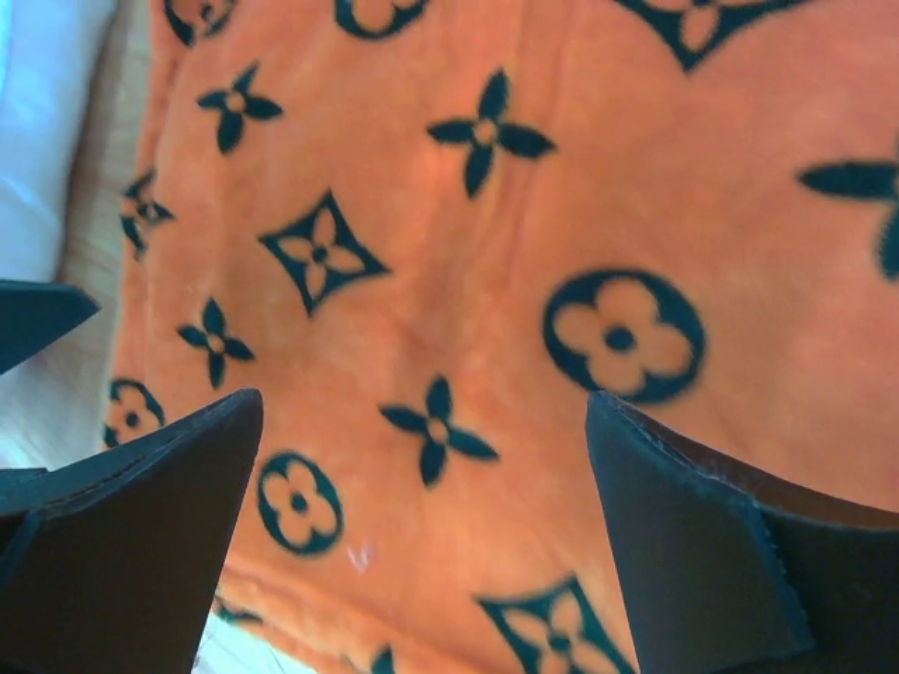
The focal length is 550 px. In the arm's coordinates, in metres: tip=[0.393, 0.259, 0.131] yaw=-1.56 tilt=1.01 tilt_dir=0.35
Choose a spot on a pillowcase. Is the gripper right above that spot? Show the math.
Pillowcase: pixel (464, 253)
Where the gripper would land: (535, 391)
Offset right in the picture: about -0.030 m
Offset up in the picture: about 0.061 m
Picture right, in the arm's axes = (cos(yaw), sin(yaw)) = (cos(-1.56), sin(-1.56)) = (0.011, -1.000)
Picture up, in the arm's axes = (-sin(yaw), cos(yaw)) = (1.000, 0.011)
Move = offset right * picture right + offset up * picture up = -0.030 * (0.011, -1.000) + 0.061 * (1.000, 0.011) = (0.061, 0.031) m
New position = tip + move = (0.393, 0.259) + (0.061, 0.031) = (0.454, 0.290) m
Length of the move = sqrt(0.061^2 + 0.031^2) = 0.068 m
Lined up (within 0.02 m)? 0.068 >= 0.02, so no
